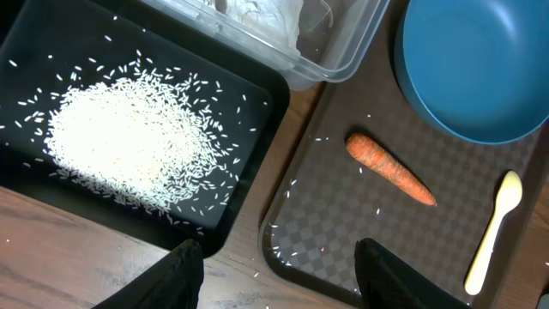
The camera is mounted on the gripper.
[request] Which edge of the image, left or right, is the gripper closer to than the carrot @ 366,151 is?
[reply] Left.
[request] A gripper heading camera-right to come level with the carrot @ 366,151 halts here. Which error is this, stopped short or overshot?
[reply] Stopped short.
